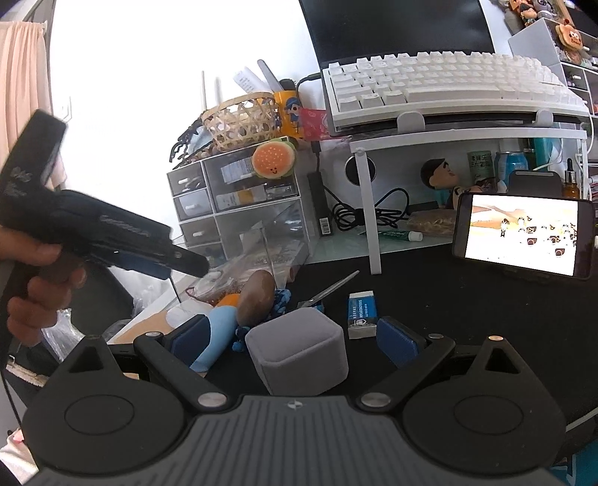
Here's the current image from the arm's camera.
camera distance the surface at (413,77) minus the grey box at (299,350) = 8.9 cm
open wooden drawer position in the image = Not in frame
white shelf pixel = (467,134)
keyboard pixel = (440,82)
eraser (x, y) = (360,308)
